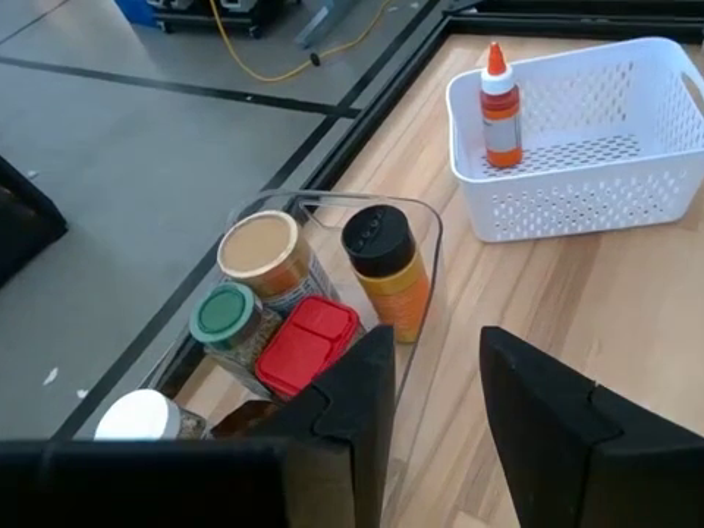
1. Order pixel (261, 288) and pixel (181, 52) by distance to the camera: which is closest?
Pixel (261, 288).
2. What distance is there between pixel (461, 241) and pixel (189, 115)?
236.4 cm.
3. How far off is pixel (500, 34) from whoever took this picture?
59.8 cm.
4. Tell me the distance from the viewpoint to pixel (461, 241).
42.0 cm.
5. Please tell me the depth of pixel (189, 115) as seen from the camera.
247.8 cm.
6. how far between pixel (261, 288) and pixel (500, 34)
49.0 cm.
